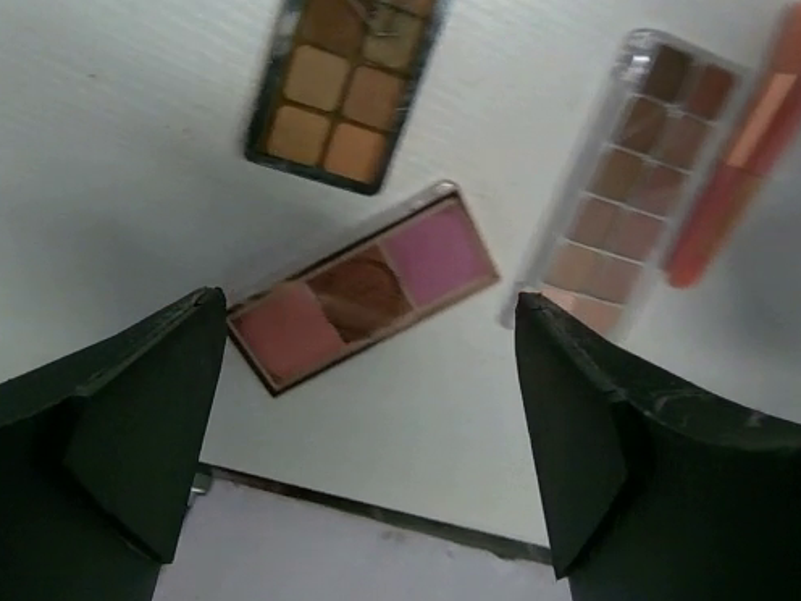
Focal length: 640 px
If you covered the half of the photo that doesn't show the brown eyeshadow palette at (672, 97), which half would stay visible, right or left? right
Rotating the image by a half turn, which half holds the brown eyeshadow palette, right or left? left
